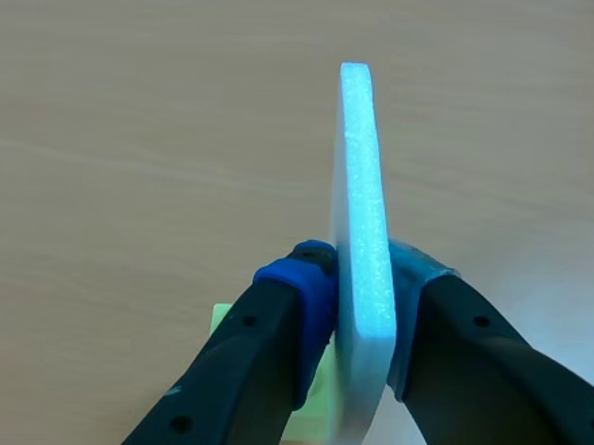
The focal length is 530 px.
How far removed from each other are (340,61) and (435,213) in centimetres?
11.1

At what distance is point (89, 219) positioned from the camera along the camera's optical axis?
0.210m

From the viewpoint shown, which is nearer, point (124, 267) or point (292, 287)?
point (292, 287)

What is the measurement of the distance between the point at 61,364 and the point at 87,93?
0.138m

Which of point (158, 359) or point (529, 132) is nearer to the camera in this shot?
point (158, 359)

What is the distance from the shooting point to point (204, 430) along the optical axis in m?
0.066

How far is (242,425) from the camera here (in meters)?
0.072

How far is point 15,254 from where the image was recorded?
0.648 feet

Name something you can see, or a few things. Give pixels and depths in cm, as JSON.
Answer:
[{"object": "card", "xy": [361, 177], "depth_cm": 10.7}]

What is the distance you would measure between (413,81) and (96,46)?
167mm

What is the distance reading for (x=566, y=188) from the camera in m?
0.243

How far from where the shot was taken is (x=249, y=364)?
0.259 ft

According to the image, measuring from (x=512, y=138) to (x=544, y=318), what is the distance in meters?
0.103

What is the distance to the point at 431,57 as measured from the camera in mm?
299

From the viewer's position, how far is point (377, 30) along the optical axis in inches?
12.27

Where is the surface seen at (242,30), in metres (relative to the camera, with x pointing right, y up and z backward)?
(-0.030, 0.107, -0.299)

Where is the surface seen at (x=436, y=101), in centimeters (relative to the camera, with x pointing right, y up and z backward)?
(7.2, 6.2, -27.5)

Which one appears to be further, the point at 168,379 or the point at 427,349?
the point at 168,379
